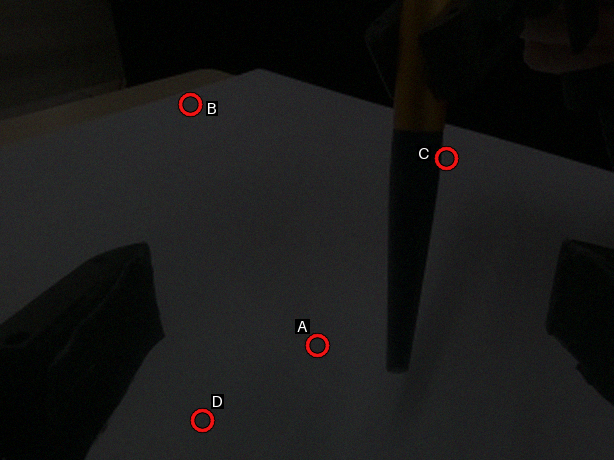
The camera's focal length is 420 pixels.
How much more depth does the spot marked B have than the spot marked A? around 258 mm
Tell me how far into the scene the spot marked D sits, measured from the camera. around 185 mm
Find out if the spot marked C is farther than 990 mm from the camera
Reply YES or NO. NO
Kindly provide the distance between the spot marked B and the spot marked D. around 388 mm
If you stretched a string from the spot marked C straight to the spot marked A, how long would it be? around 295 mm
